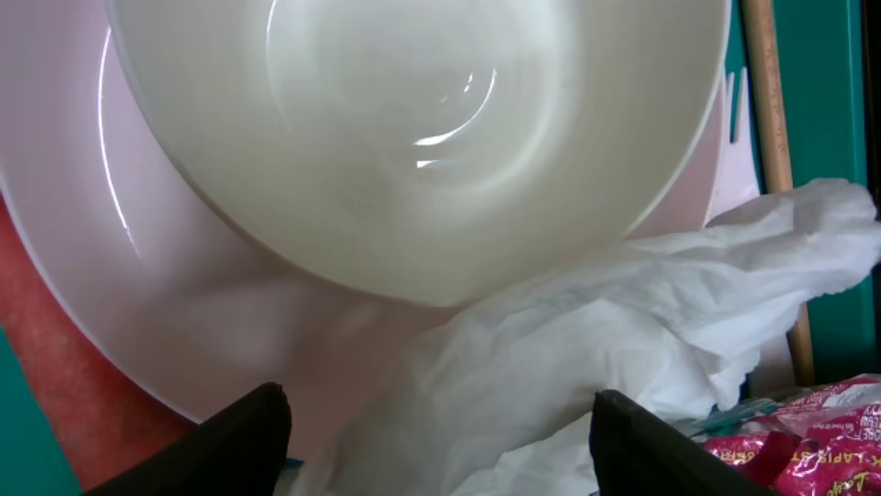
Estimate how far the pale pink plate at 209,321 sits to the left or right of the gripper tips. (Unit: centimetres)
left 6.4
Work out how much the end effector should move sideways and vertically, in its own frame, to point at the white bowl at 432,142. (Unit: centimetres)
left 0.2, then up 4.2
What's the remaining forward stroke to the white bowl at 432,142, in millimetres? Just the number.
62
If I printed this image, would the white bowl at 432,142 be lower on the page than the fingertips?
no
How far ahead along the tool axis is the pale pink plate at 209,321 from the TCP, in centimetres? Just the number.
3.2
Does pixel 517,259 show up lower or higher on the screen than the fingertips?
higher
